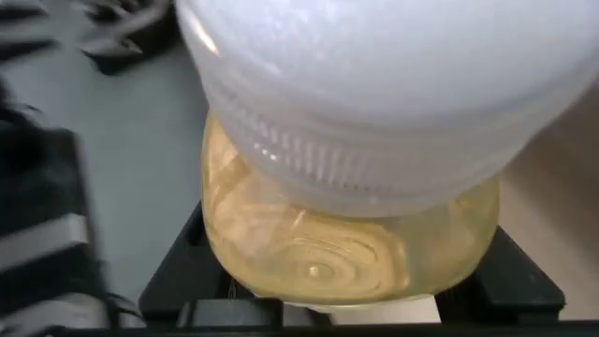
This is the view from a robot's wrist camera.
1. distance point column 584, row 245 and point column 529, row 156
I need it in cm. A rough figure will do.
12
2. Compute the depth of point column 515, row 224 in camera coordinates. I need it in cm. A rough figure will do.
37
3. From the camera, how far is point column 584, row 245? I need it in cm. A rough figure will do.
35
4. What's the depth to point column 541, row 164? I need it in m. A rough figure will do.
0.41
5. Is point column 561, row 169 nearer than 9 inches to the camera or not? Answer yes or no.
no
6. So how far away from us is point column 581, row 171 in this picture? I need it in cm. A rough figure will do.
39
